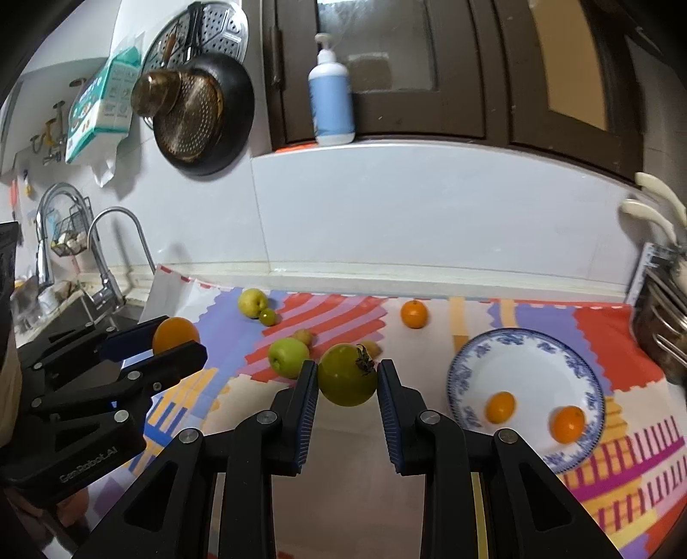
[request] Does the small green fruit at pixel [269, 317] or the green apple at pixel [288, 357] sit farther from the camera?
[reply] The small green fruit.
[request] what's the gap in depth from the green tomato-like fruit at pixel [346, 375] to the yellow-green apple at pixel [252, 302]
[millimeters]
[reply] 292 millimeters.
[request] Which is more close to camera, the bright patterned mat at pixel [344, 452] or the spot at [285, 225]?
[reply] The bright patterned mat at pixel [344, 452].
